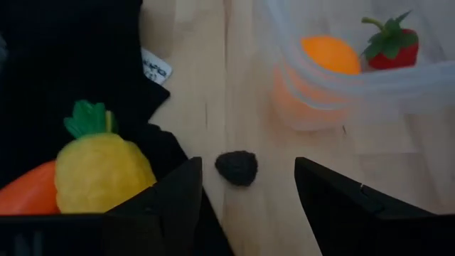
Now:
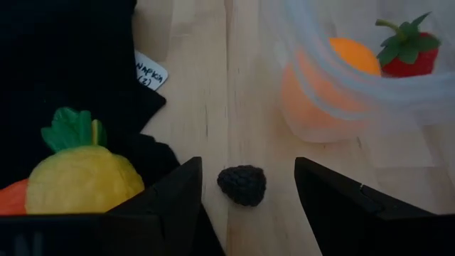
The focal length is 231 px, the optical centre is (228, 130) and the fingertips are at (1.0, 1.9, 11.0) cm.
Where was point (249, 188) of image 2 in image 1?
[243, 171]
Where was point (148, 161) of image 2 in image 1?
[155, 147]
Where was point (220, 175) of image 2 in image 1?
[218, 159]
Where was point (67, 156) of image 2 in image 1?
[86, 142]
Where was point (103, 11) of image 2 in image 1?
[113, 13]
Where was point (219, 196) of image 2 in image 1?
[216, 177]
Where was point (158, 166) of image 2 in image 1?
[163, 151]
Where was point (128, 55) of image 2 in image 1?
[135, 53]
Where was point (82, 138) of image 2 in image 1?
[98, 126]
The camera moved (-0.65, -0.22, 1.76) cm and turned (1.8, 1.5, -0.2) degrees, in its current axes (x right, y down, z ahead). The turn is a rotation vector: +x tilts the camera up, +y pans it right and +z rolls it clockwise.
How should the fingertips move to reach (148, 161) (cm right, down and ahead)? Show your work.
In image 1: (155, 147)
Lens distortion: small
With the camera's turn undone = (155, 147) rotated by (-1.8, -1.5, 0.2) degrees = (148, 154)
Parallax in y = 154 - 161 = -7 px, too small to triangulate
Depth by eye: about 13.4 cm
Right of the camera = (x - centre x) * depth / focal length = (148 - 228) * 13.4 / 231 = -4.6 cm
Down from the camera = (y - centre y) * depth / focal length = (161 - 130) * 13.4 / 231 = 1.8 cm
From the fingertips = (right, down, depth) - fingertips = (-4.6, 1.8, 13.4) - (1.0, 1.9, 11.0) = (-5.6, -0.1, 2.4) cm
Would closing now pinch that exact spot? no
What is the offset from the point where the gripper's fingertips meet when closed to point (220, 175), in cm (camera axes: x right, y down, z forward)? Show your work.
In image 1: (218, 159)
Lens distortion: small
With the camera's turn undone = (218, 159) rotated by (-1.8, -1.5, 0.2) degrees = (212, 166)
Parallax in y = 166 - 175 = -9 px, too small to triangulate
Depth by eye: about 13.5 cm
Right of the camera = (x - centre x) * depth / focal length = (220 - 228) * 13.5 / 231 = -0.5 cm
Down from the camera = (y - centre y) * depth / focal length = (175 - 130) * 13.5 / 231 = 2.6 cm
From the fingertips = (right, down, depth) - fingertips = (-0.5, 2.6, 13.5) - (1.0, 1.9, 11.0) = (-1.5, 0.7, 2.5) cm
Would closing now pinch that exact spot? no
